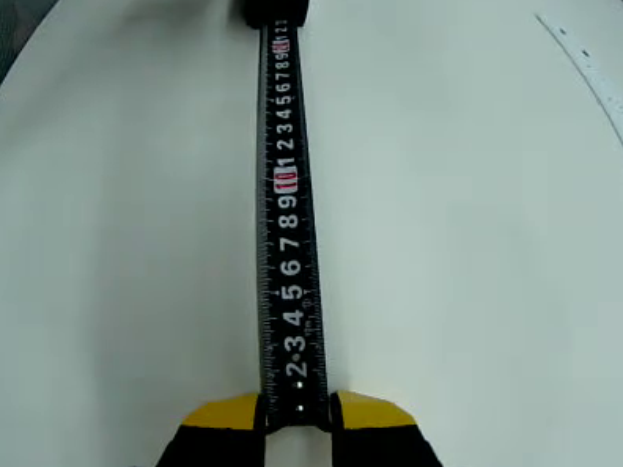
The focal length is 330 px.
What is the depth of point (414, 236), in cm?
15.0
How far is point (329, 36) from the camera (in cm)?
19.9
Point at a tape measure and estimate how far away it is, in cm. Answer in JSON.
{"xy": [293, 364], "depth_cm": 11.4}
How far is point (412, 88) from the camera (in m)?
0.18
